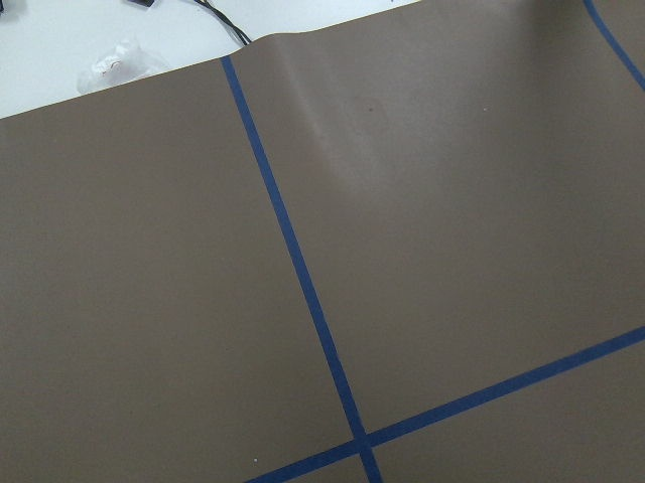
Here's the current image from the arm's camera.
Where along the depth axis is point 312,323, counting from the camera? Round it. 16 in.
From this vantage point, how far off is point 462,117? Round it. 18 in.
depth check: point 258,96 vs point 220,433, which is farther Point 258,96.
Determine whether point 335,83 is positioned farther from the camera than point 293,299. Yes.
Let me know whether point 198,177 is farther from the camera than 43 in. No.
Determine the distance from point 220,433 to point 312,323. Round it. 4 in.
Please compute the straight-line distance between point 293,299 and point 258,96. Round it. 8 in.
